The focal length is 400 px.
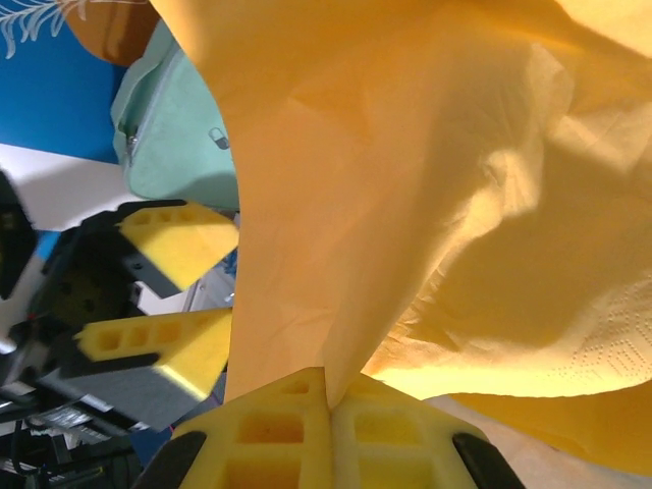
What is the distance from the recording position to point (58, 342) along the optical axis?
16.8 centimetres

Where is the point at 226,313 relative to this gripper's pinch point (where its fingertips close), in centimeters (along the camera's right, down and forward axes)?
(-4.4, -0.3, 8.3)

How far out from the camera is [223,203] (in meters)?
0.65

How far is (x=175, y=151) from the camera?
0.53 meters

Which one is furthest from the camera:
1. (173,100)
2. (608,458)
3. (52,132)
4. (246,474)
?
(52,132)

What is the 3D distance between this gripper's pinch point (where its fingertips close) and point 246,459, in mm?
37

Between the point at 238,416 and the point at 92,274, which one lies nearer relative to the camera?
the point at 238,416

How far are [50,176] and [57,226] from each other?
0.08 meters

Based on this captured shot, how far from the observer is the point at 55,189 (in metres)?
0.58

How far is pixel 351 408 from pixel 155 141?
1.678 feet

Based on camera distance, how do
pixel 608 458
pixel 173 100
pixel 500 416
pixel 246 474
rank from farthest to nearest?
1. pixel 173 100
2. pixel 500 416
3. pixel 608 458
4. pixel 246 474

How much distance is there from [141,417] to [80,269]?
84mm

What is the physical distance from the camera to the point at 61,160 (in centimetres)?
56.7

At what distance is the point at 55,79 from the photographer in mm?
527

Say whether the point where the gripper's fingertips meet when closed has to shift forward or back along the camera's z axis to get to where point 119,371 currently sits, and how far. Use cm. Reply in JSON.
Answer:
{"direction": "forward", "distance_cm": 6.2}

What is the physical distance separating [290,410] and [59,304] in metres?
0.16

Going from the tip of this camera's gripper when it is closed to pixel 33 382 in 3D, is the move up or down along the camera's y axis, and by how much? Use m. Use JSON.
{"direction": "down", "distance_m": 0.025}

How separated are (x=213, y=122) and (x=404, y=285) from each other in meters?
0.49

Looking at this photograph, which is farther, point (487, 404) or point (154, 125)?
point (154, 125)

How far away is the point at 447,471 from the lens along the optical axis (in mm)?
55

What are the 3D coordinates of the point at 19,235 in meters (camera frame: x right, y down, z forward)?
(-0.137, -0.004, 0.179)

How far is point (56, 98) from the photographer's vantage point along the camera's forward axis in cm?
53.5

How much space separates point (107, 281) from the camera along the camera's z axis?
22.5 centimetres

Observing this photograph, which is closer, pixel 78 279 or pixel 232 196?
pixel 78 279

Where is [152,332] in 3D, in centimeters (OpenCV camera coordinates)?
(-7.3, 3.7, 16.9)

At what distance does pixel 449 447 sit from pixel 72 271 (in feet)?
0.67

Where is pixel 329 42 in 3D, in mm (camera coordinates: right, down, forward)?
(3, -111, 219)
